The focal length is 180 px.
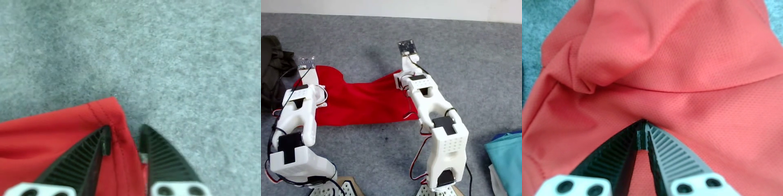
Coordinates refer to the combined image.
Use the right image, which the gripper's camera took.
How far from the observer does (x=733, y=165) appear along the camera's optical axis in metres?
0.123

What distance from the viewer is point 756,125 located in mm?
120

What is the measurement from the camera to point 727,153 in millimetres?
121

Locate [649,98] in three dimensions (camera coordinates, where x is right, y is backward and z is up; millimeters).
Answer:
(-2, -118, 0)

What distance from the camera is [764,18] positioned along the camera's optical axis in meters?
0.115

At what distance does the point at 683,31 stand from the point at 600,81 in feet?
0.196

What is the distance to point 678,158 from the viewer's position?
0.089 metres

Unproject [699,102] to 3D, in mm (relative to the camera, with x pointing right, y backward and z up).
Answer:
(30, -118, -3)

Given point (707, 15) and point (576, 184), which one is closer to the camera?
point (576, 184)

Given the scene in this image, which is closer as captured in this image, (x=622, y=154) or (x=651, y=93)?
(x=622, y=154)

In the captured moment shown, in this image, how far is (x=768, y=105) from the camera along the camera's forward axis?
11.8cm

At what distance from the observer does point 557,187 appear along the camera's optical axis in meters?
0.070

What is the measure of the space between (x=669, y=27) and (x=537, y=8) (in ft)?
0.299

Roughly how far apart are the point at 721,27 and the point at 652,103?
62mm

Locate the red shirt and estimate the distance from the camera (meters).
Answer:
(685,61), 0.115 meters

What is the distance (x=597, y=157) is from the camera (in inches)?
3.50

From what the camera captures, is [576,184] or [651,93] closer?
[576,184]
